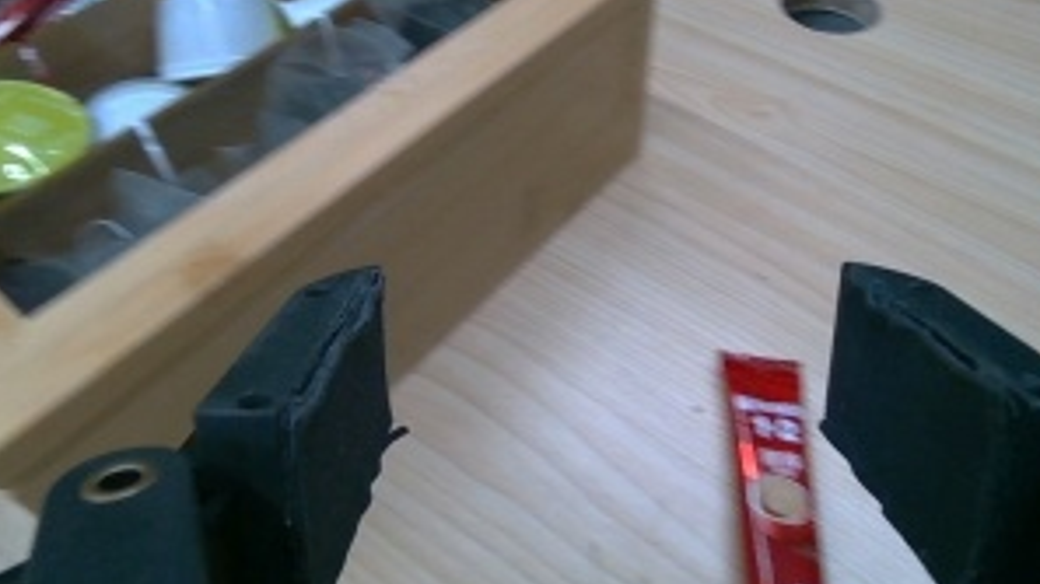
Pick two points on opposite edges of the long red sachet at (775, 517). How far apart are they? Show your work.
True span ≈ 1.9 cm
Opposite edges: (743, 521), (813, 513)
Apparent span = √((813 − 743)² + (521 − 513)²) = 70 px
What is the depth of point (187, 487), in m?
0.062
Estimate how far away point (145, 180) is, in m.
0.217
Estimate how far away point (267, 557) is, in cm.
6.9
